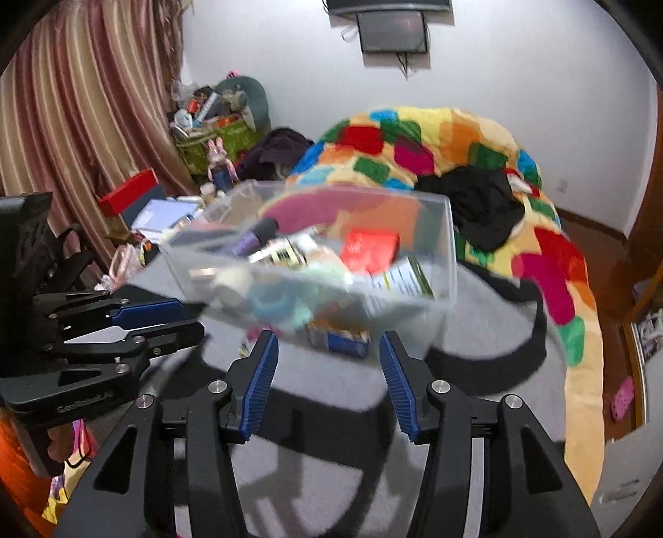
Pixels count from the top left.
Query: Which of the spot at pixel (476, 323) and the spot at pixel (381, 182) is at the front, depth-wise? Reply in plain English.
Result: The spot at pixel (476, 323) is nearer.
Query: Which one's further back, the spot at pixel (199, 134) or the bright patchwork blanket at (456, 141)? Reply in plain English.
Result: The spot at pixel (199, 134), it's more distant.
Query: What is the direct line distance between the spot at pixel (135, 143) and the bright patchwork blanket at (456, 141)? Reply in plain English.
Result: It's about 1.893m.
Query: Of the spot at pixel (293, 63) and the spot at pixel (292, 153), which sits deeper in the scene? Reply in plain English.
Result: That's the spot at pixel (293, 63).
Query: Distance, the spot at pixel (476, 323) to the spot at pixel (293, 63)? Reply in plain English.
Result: Approximately 1.859m.
